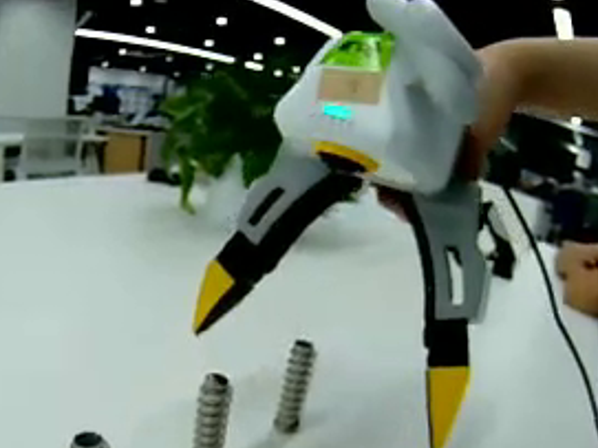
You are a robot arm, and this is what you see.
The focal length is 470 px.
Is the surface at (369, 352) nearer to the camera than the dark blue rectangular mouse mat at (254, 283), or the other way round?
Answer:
no dark blue rectangular mouse mat in view
Not the pixel distance, the real one: how far is the surface at (554, 140) from the leafy plant at (212, 133)? Roughly is fine.
Answer:
about 544 cm
Which object has the greater depth, the surface at (572, 160) or the surface at (71, 398)?
Answer:
the surface at (572, 160)
Measured from the camera, is the surface at (137, 40) farther than the springs at (212, 427)? (yes/no)
Answer:
yes
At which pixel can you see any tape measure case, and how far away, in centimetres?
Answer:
tape measure case not visible
